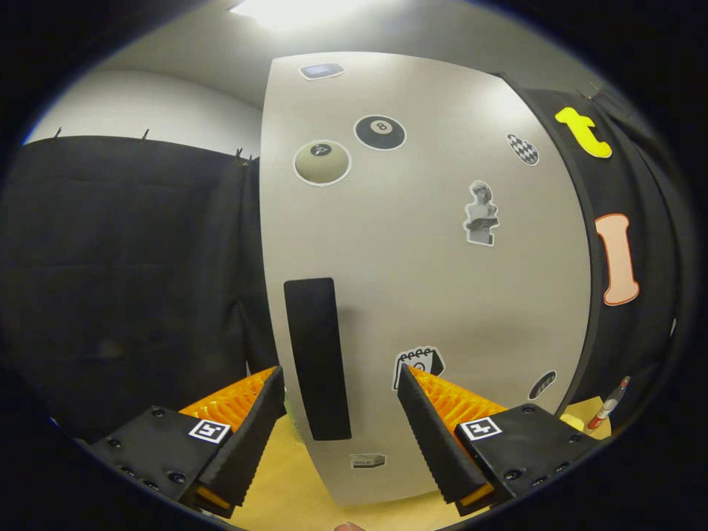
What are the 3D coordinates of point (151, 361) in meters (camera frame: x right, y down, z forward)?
(-0.627, 0.335, 0.490)

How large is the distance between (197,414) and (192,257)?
81.6 centimetres

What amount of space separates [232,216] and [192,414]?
3.188 ft

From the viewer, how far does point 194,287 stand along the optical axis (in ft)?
2.307

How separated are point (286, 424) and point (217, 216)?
0.888 metres

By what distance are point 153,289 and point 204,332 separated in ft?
0.841

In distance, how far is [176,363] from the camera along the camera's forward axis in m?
0.567

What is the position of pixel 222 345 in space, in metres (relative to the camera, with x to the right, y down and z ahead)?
(-0.482, 0.334, 0.748)

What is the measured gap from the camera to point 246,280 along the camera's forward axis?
34.95 inches

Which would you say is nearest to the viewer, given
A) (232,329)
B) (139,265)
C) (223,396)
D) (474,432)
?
(474,432)

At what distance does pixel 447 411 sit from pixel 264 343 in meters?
0.925

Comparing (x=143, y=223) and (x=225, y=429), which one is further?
(x=143, y=223)

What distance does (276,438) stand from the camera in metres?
0.497

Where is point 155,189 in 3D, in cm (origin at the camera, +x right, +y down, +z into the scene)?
(-67.2, -31.3, 58.0)

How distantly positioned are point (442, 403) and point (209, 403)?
4.50 inches

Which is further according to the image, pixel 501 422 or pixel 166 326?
pixel 166 326

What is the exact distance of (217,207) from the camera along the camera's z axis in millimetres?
824

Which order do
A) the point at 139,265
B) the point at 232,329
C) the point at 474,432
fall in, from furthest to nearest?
the point at 232,329, the point at 139,265, the point at 474,432

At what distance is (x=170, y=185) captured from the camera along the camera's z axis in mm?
633

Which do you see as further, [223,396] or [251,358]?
[251,358]

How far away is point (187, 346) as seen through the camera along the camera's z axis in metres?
0.627

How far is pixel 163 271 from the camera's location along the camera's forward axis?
606mm

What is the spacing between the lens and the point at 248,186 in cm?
93.3
